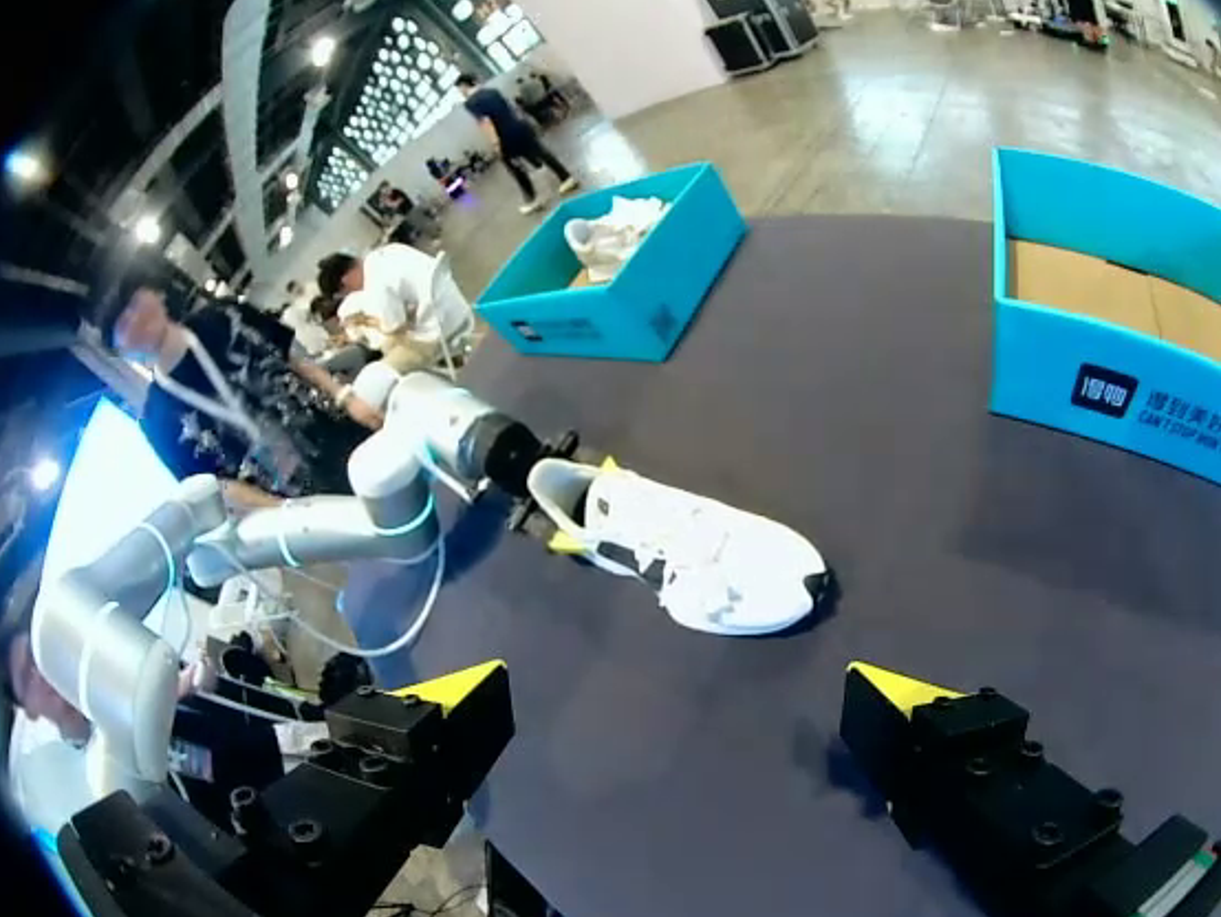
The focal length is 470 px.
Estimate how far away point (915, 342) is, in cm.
43.5
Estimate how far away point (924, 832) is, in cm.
6.2
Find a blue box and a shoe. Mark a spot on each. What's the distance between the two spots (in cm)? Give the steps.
Blue box: pixel (631, 318), depth ≈ 53.8 cm
Shoe: pixel (728, 572), depth ≈ 35.6 cm
Offset in the image plane ≈ 29.6 cm
Depth offset = 53.8 − 35.6 = 18.2 cm
Total distance = √(offset in the image plane² + depth offset²) = √(29.6² + 18.2²) = 34.7 cm
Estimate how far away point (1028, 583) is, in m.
0.293
